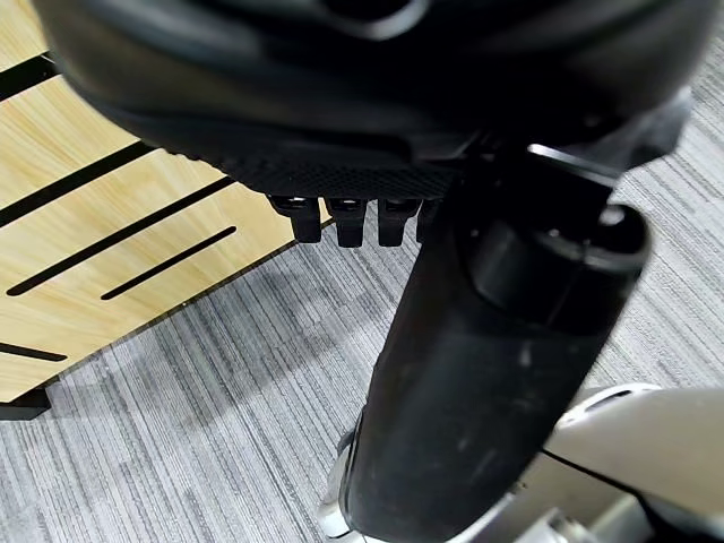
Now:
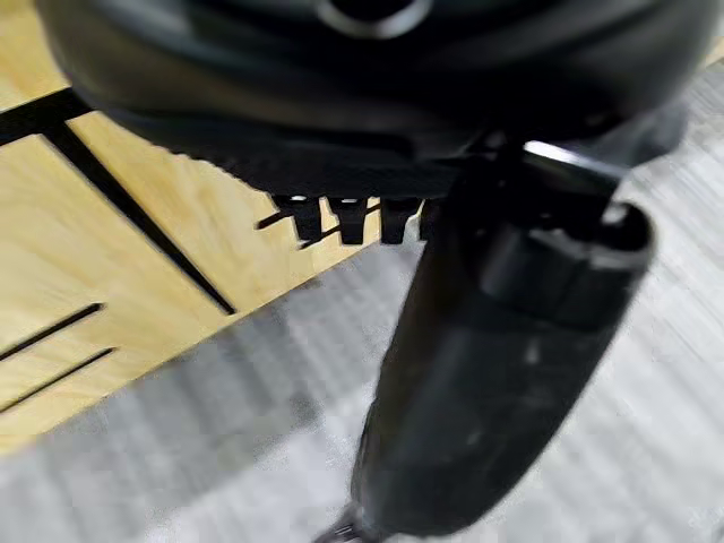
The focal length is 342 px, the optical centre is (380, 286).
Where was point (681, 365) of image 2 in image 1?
[705, 279]
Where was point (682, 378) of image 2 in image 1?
[705, 289]
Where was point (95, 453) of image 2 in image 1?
[195, 339]
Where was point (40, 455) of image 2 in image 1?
[147, 342]
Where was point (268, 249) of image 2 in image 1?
hidden
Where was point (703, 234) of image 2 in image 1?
out of view
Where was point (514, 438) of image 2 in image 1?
on the gripper
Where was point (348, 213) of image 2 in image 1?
on the gripper
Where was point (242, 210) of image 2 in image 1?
hidden
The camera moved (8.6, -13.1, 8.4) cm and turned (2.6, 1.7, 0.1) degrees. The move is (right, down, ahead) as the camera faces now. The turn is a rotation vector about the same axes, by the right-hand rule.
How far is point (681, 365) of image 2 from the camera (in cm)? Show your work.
Match in image 1: (705, 279)
Lens distortion: small
With the camera's turn undone = (705, 279) rotated by (-2.6, -1.7, -0.1) degrees = (686, 294)
Shift in y = 294 - 365 = -71 px
Pixels from centre = 294 - 286 = 8 px
Depth = (focal length * move down - pixels from centre * move ahead) / shift = (342 * (-13.1) - 8 * 8.4) / (-71) = (-4480.2 - 67.2) / (-71) = -4547.4 / (-71) = 64.0 cm
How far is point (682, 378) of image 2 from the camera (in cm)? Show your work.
Match in image 1: (705, 289)
Lens distortion: small
With the camera's turn undone = (705, 289) rotated by (-2.6, -1.7, -0.1) degrees = (687, 304)
Shift in y = 304 - 378 = -74 px
Pixels from centre = 304 - 286 = 18 px
Depth = (focal length * move down - pixels from centre * move ahead) / shift = (342 * (-13.1) - 18 * 8.4) / (-74) = (-4480.2 - 151.2) / (-74) = -4631.4 / (-74) = 62.6 cm
